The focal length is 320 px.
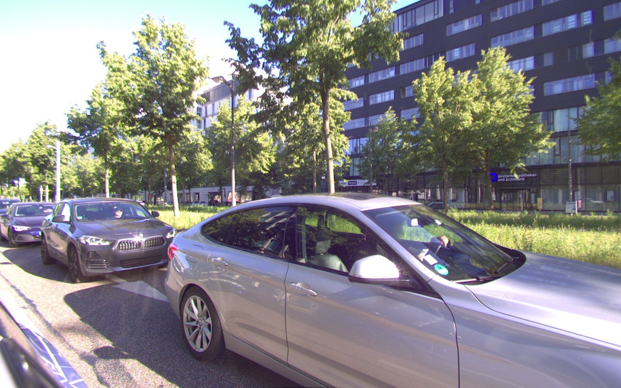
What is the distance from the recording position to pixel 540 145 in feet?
91.5

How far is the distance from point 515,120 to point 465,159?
4504 millimetres

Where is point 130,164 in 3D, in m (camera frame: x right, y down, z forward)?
(-25.11, -3.91, 46.26)

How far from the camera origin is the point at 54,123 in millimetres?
37060

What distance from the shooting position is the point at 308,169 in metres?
38.1

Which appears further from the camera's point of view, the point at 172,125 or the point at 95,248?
the point at 172,125

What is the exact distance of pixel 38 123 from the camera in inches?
1427

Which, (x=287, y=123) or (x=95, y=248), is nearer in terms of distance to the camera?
(x=95, y=248)

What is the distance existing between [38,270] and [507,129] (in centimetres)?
3060

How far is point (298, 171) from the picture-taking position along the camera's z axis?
37.5m

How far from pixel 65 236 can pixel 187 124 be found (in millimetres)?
10619

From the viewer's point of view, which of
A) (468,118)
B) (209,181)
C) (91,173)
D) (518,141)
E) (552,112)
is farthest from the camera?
(91,173)

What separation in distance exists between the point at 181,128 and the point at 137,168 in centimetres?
3531

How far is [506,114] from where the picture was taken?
25069 millimetres

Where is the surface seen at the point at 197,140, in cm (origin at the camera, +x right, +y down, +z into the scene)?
(-1280, -596, 3802)

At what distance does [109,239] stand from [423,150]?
17.4 m

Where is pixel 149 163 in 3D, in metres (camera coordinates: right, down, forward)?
(-20.67, -3.85, 42.74)

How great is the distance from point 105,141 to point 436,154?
21371 millimetres

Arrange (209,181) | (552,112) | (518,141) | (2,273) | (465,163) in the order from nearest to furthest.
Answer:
1. (2,273)
2. (518,141)
3. (465,163)
4. (552,112)
5. (209,181)

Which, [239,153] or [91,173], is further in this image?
[91,173]

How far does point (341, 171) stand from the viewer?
3865cm

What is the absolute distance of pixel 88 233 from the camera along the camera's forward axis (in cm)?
561

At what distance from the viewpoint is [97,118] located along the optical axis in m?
22.1
